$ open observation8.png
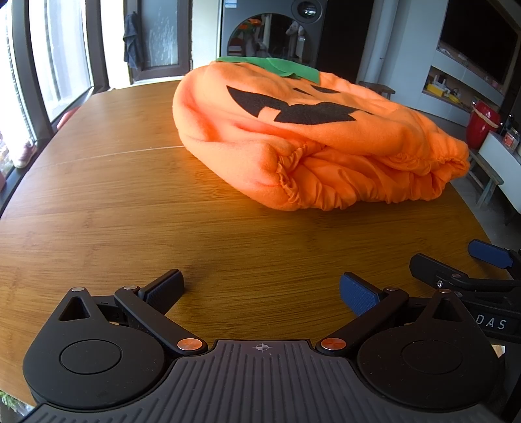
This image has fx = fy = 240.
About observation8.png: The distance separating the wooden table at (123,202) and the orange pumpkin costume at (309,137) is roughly 0.18 meters.
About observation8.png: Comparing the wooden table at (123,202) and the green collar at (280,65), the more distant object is the green collar.
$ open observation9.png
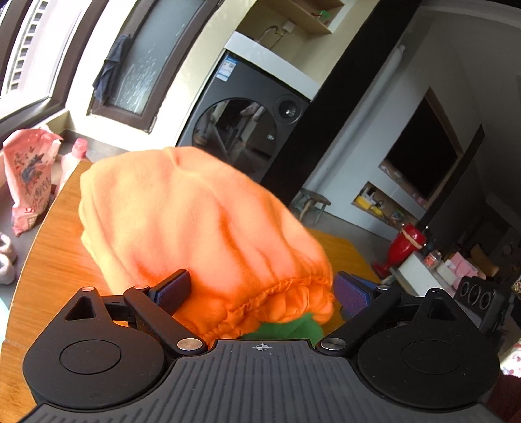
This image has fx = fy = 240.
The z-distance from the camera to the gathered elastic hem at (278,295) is 0.16 meters.
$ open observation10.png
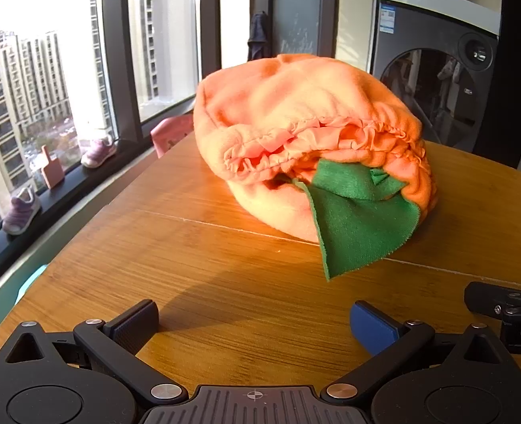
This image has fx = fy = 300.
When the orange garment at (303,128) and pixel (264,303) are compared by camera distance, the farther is the orange garment at (303,128).
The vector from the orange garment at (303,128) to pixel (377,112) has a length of 0.06 meters.
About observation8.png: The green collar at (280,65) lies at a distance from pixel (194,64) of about 1.25 meters.
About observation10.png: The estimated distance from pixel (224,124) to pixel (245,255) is 0.10 meters.
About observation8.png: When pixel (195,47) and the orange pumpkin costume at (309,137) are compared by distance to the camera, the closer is the orange pumpkin costume at (309,137).
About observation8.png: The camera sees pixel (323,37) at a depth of 1.19 meters.
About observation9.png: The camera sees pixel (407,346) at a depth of 0.05 meters.
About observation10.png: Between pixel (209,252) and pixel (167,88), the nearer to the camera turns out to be pixel (209,252).
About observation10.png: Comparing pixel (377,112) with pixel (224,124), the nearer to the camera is pixel (377,112).
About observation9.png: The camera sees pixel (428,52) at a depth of 1.75 meters.
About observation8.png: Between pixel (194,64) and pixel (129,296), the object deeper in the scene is pixel (194,64).
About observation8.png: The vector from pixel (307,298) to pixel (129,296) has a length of 0.11 meters.
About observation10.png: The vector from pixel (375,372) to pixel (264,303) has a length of 0.10 meters.
